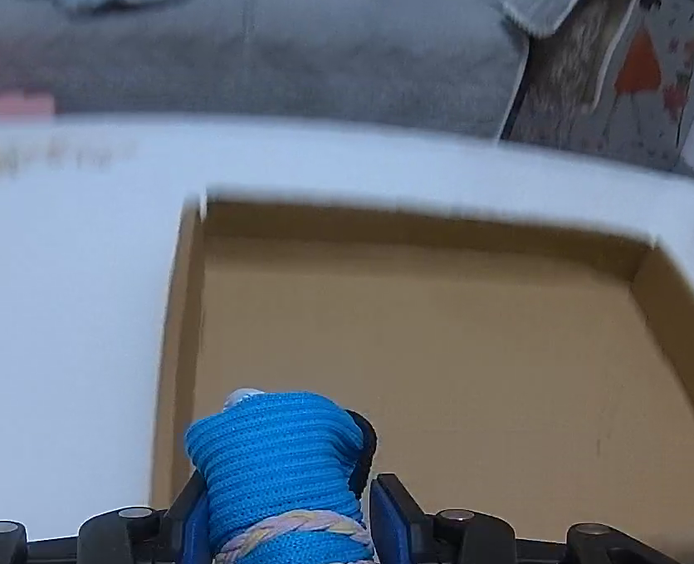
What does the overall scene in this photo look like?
A gripper with dark jaws holds a bright blue ribbed fabric bundle with a pastel braided band around it. Beneath it is an open, shallow cardboard box on a white surface. Grey fabric and a patterned cloth with an orange shape are visible in the background.
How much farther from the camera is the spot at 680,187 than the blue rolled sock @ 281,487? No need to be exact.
51 cm
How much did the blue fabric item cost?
The photo can't show its price.
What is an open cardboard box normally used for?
It is normally used for holding, storing or carrying things.
